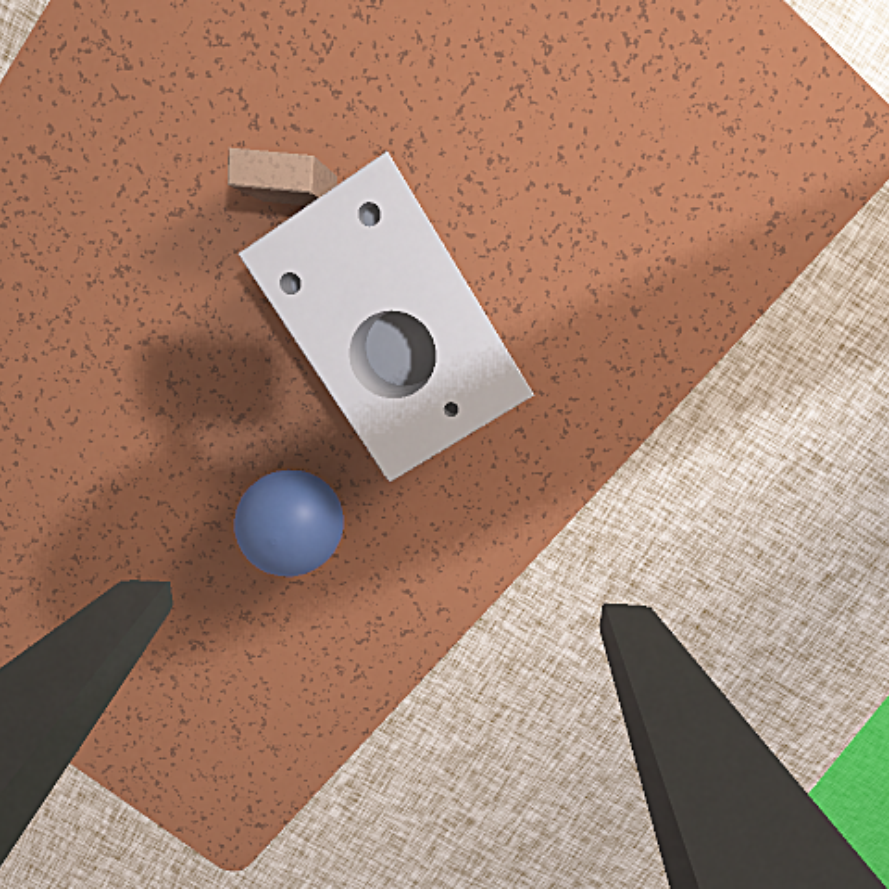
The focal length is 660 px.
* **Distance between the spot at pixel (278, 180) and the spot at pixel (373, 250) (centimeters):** 5.6 centimeters
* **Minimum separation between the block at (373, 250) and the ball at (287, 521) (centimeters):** 3.9 centimeters
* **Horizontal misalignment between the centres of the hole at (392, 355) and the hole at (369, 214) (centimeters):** 6.1 centimeters
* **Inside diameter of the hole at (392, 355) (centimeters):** 3.9 centimeters
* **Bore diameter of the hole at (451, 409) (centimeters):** 0.7 centimeters
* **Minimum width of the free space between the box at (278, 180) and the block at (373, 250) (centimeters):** 0.7 centimeters
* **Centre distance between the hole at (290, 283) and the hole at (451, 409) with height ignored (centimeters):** 9.0 centimeters
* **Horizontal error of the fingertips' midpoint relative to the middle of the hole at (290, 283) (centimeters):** 8.6 centimeters
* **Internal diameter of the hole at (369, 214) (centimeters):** 1.0 centimeters
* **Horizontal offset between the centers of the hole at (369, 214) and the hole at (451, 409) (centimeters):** 9.1 centimeters
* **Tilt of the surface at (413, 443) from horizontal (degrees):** 0°
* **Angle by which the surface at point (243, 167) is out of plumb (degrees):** 90°
